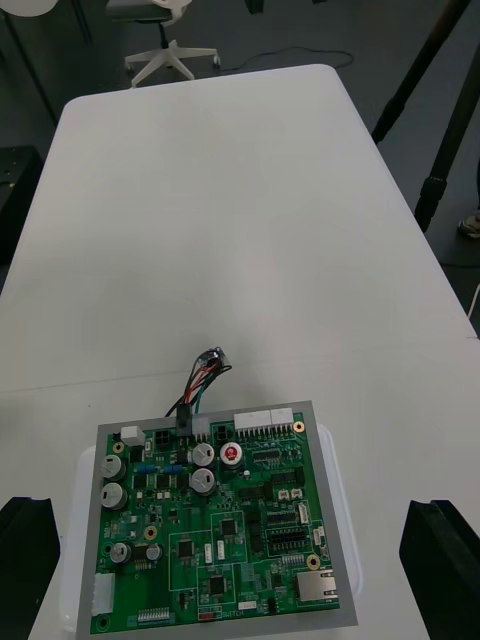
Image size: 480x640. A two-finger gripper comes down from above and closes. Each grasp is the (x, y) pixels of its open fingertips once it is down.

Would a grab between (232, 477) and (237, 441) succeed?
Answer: Yes

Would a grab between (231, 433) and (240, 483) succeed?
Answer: Yes

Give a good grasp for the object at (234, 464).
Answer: [[232, 440], [232, 477]]

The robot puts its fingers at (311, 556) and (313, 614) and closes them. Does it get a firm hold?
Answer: Yes

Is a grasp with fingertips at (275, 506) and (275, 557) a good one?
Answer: No

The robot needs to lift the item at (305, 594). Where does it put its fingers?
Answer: [[312, 553], [322, 623]]

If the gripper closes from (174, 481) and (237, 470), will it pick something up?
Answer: No

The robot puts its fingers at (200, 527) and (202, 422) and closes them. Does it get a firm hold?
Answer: Yes

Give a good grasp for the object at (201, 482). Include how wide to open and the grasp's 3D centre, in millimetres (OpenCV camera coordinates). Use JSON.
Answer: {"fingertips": [[202, 515], [207, 431]], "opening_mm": 66, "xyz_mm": [-24, 122, 319]}

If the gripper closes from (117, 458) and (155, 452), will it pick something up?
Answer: No

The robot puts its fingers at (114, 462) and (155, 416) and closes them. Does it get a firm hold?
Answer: Yes

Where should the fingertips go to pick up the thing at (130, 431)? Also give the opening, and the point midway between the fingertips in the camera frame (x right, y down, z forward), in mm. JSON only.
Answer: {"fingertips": [[116, 413], [155, 465]], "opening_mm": 61, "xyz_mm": [-85, 101, 338]}

